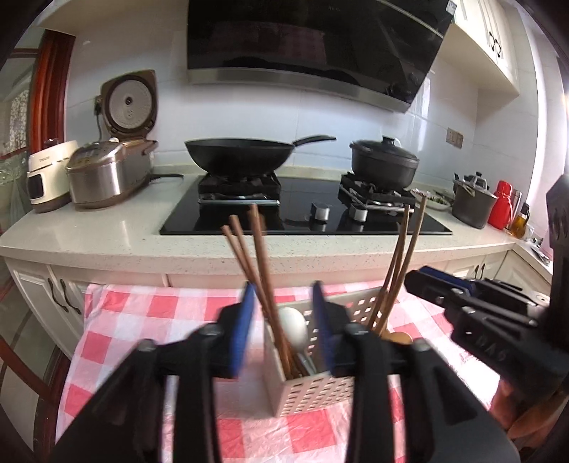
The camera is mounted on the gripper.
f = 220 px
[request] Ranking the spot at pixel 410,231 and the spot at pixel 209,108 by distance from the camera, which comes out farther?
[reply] The spot at pixel 209,108
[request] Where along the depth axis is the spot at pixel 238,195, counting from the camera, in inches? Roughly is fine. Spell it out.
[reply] Twenty-two inches
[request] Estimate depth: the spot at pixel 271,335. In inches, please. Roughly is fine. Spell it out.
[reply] Seven inches
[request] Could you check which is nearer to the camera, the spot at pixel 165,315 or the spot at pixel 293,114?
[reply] The spot at pixel 165,315
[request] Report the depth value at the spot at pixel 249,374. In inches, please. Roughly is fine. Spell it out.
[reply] Ten inches
